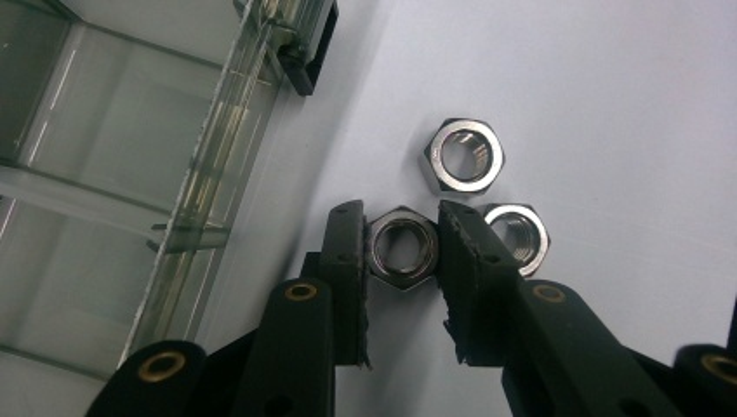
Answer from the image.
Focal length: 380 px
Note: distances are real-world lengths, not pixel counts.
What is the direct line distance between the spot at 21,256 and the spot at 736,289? approx. 0.211 metres
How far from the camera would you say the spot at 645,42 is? approx. 0.121 metres
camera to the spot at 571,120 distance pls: approx. 0.117 metres
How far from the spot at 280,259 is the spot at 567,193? approx. 0.089 metres
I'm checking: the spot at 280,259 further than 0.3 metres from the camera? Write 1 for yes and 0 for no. 0
